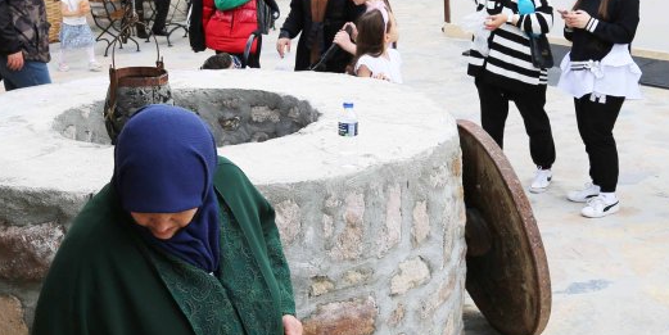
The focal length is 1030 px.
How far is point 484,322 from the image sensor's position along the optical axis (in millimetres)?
4441

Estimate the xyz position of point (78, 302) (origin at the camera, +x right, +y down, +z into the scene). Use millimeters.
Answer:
(-475, 249, 1964)

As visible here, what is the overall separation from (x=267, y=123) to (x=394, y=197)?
139 cm

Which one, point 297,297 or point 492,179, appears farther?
point 492,179

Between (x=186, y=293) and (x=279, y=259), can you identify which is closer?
(x=186, y=293)

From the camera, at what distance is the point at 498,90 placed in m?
5.92

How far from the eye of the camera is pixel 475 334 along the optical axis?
4.35 metres

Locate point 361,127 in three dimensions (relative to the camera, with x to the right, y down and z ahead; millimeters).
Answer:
(103, -151, 3859)

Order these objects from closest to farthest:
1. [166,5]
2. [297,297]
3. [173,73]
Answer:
1. [297,297]
2. [173,73]
3. [166,5]

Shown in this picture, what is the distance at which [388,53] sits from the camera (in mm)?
5282

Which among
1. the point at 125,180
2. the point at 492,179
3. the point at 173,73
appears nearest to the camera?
the point at 125,180

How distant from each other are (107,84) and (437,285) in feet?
6.52

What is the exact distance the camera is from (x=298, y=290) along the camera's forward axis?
127 inches

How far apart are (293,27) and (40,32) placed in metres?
1.49

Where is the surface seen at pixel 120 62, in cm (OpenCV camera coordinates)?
(-236, -117, 1137)

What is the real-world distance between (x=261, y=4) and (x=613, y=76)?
2.25 metres

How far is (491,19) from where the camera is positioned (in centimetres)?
564

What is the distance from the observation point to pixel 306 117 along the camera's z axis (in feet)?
14.5

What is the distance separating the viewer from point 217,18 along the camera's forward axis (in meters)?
6.29

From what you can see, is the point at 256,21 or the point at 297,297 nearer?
the point at 297,297

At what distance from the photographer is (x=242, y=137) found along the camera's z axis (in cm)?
473

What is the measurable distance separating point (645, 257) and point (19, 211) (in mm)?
3302

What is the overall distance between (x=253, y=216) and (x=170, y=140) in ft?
1.56
